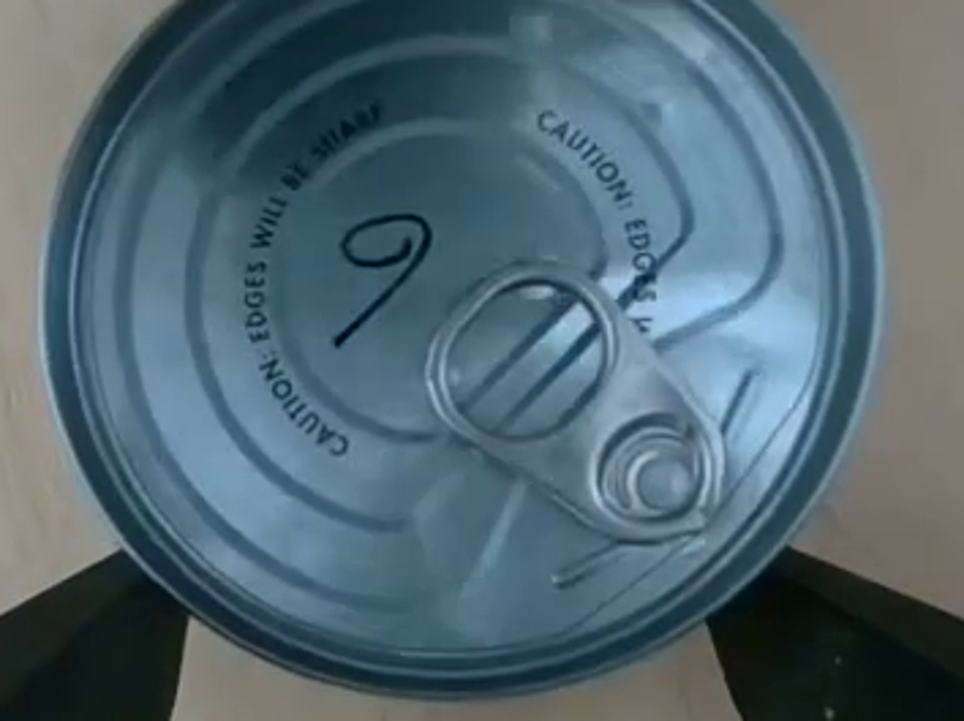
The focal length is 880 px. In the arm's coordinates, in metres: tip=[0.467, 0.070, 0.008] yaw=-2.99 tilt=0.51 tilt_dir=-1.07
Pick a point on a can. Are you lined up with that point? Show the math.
Can: at (461, 287)
Spot straight below the gripper: (459, 567)
Gap right in the picture ≈ 0.004 m
Gap up in the picture ≈ 0.027 m
Picture right, in the arm's axes = (cos(yaw), sin(yaw)) = (cos(-2.99), sin(-2.99)) = (-0.989, -0.151)
Picture up, in the arm's axes = (-sin(yaw), cos(yaw)) = (0.151, -0.989)
Move = gap right * picture right + gap up * picture up = 0.004 * (-0.989, -0.151) + 0.027 * (0.151, -0.989) = (0.000, -0.027) m
Goal = tip + move = (0.467, 0.070) + (0.000, -0.027) = (0.467, 0.043) m
Distance to move = sqrt(0.000^2 + (-0.027)^2) = 0.027 m
Lined up (within 0.02 m)? 0.027 >= 0.02, so no
